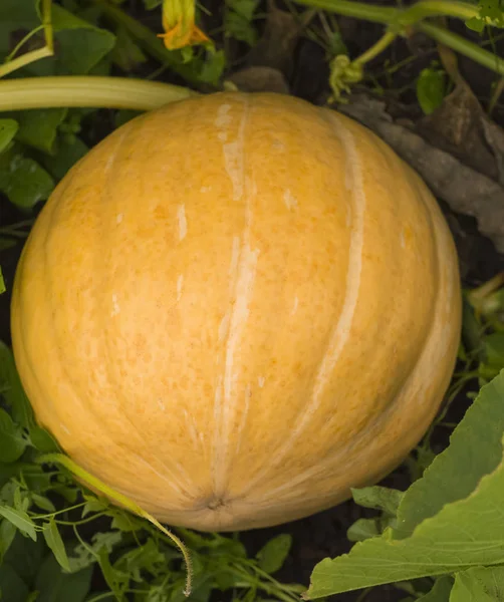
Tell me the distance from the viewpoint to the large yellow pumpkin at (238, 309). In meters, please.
About 0.827 m

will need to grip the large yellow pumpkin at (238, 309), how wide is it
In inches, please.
About 11.2 in

